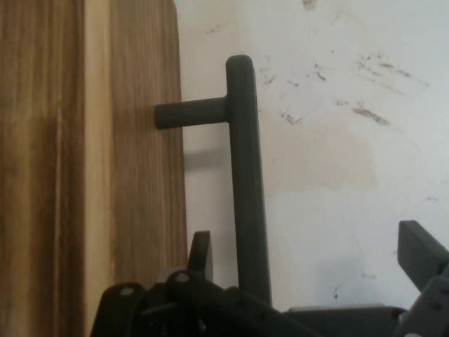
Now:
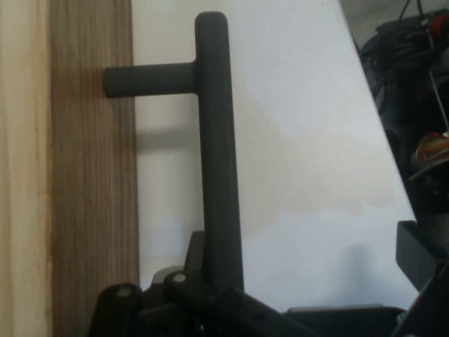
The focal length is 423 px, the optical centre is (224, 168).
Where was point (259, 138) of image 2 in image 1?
out of view
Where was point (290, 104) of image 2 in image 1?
out of view
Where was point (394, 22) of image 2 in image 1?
out of view
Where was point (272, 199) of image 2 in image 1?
out of view
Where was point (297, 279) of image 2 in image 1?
out of view
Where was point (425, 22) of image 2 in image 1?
out of view
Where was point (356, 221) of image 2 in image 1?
out of view
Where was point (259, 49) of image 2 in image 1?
out of view
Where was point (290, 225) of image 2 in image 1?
out of view
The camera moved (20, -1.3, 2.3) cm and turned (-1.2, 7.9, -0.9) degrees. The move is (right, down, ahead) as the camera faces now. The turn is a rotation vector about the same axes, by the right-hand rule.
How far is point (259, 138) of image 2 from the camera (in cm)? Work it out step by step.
Same point in image 1: out of view, so can't triangulate
Estimated depth ~ 24.3 cm
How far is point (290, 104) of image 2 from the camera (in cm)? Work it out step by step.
Same point in image 1: out of view, so can't triangulate
Estimated depth ~ 24.4 cm
